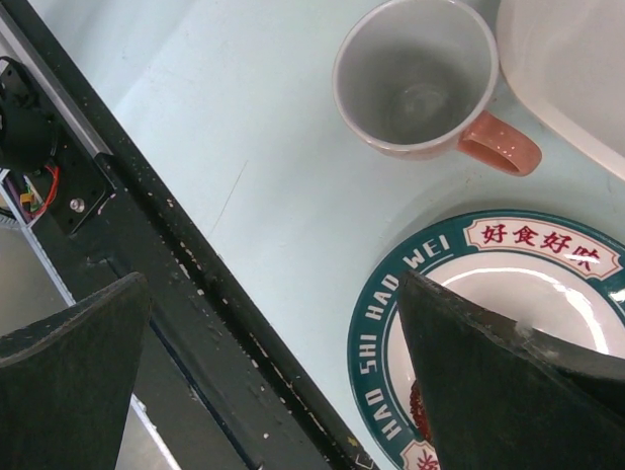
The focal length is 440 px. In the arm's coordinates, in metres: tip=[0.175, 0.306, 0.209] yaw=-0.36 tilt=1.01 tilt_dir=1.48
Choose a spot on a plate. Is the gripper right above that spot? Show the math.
Plate: at (528, 262)
Where the gripper would land: (373, 268)
Offset right in the image: about 0.101 m
Offset up in the image: about 0.004 m
Image right, in the arm's axes = (cos(yaw), sin(yaw)) = (cos(-0.36), sin(-0.36)) = (0.936, -0.352)
Image up, in the arm's axes = (-sin(yaw), cos(yaw)) = (0.352, 0.936)
Move = offset right * image right + offset up * image up = 0.101 * (0.936, -0.352) + 0.004 * (0.352, 0.936) = (0.096, -0.032) m
Target = tip + move = (0.175, 0.306) + (0.096, -0.032) = (0.271, 0.274) m
Distance to move = sqrt(0.096^2 + (-0.032)^2) = 0.101 m
Lined up (within 0.02 m)? 0.101 >= 0.02, so no
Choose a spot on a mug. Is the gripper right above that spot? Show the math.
Mug: at (415, 65)
Where the gripper would land: (373, 268)
Offset right in the image: about 0.036 m
Offset up in the image: about 0.130 m
Image right, in the arm's axes = (cos(yaw), sin(yaw)) = (cos(-0.36), sin(-0.36)) = (0.936, -0.352)
Image up, in the arm's axes = (-sin(yaw), cos(yaw)) = (0.352, 0.936)
Move = offset right * image right + offset up * image up = 0.036 * (0.936, -0.352) + 0.130 * (0.352, 0.936) = (0.079, 0.109) m
Target = tip + move = (0.175, 0.306) + (0.079, 0.109) = (0.254, 0.415) m
Distance to move = sqrt(0.079^2 + 0.109^2) = 0.135 m
Lined up (within 0.02 m)? 0.135 >= 0.02, so no
